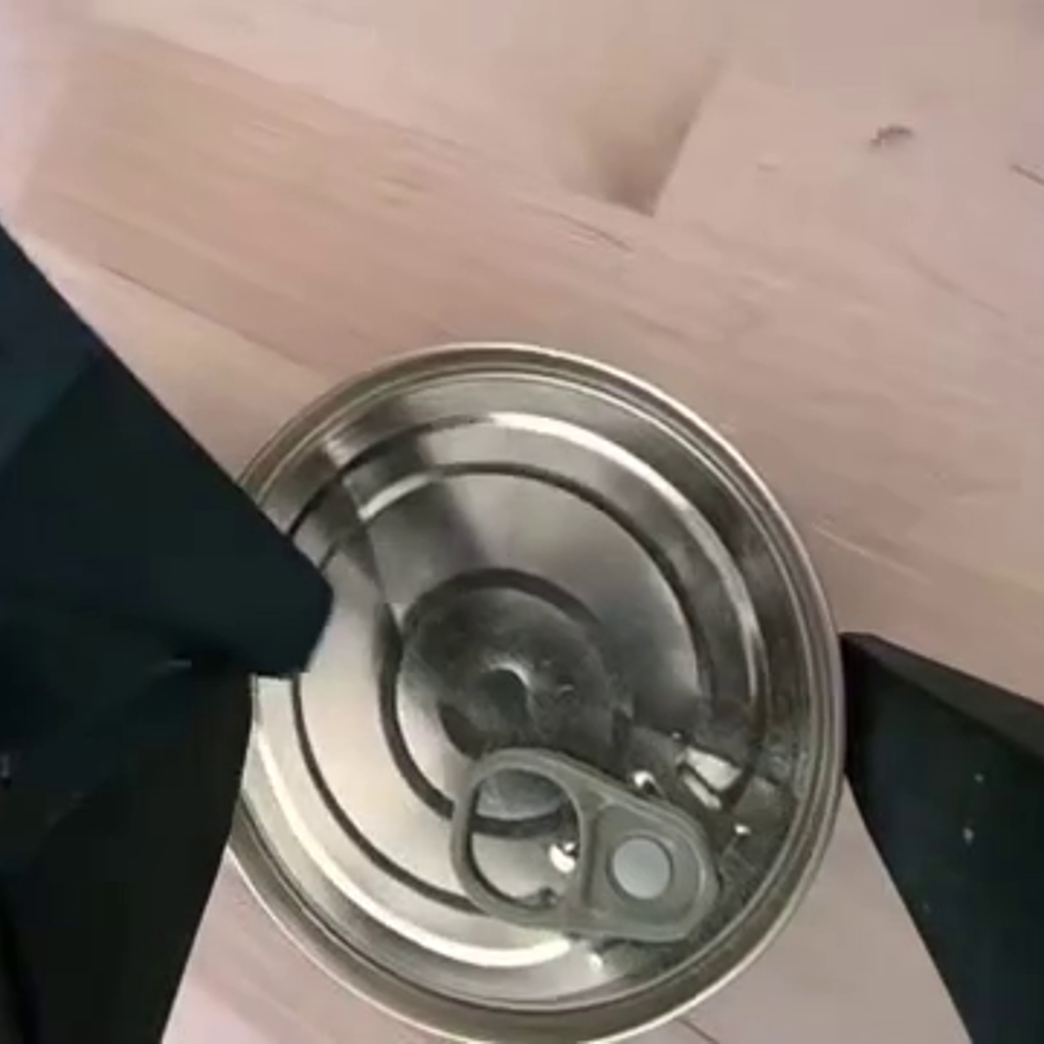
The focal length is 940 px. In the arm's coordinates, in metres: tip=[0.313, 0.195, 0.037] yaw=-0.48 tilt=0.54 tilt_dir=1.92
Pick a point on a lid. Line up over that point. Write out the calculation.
Lid: at (535, 697)
Where the gripper would land: (581, 663)
Error right in the image ~ -0.007 m
Error up in the image ~ -0.005 m
Image right, in the arm's axes = (cos(yaw), sin(yaw)) = (cos(-0.48), sin(-0.48)) = (0.887, -0.462)
Image up, in the arm's axes = (-sin(yaw), cos(yaw)) = (0.462, 0.887)
Move = error right * image right + error up * image up = -0.007 * (0.887, -0.462) + (-0.005) * (0.462, 0.887) = (-0.009, -0.001) m
New position = tip + move = (0.313, 0.195) + (-0.009, -0.001) = (0.304, 0.194) m
Length of the move = sqrt((-0.009)**2 + (-0.001)**2) = 0.009 m
Lined up to begin with (within 0.02 m)? 0.009 < 0.02, so yes
